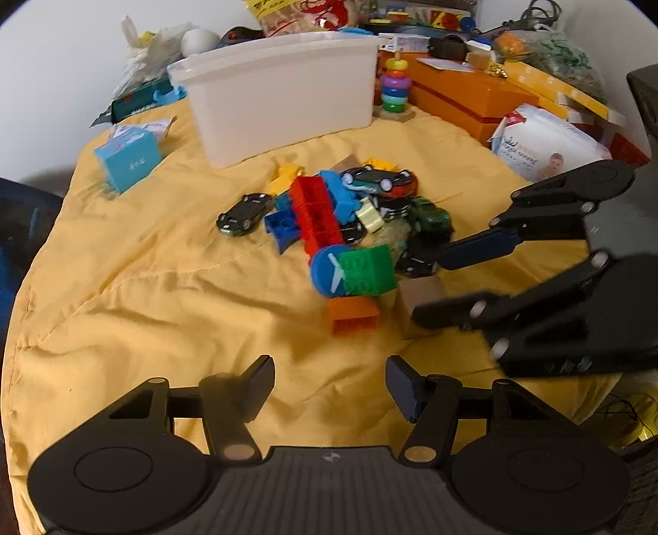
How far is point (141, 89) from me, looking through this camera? The depth is 43.7 cm.
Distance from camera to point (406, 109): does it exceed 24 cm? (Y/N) Y
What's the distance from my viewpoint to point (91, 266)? It's roughly 23.3 cm from the lens.
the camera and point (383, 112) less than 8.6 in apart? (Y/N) N
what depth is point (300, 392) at Close to 16.9 cm.
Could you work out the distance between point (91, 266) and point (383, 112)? Just about 43.4 cm.
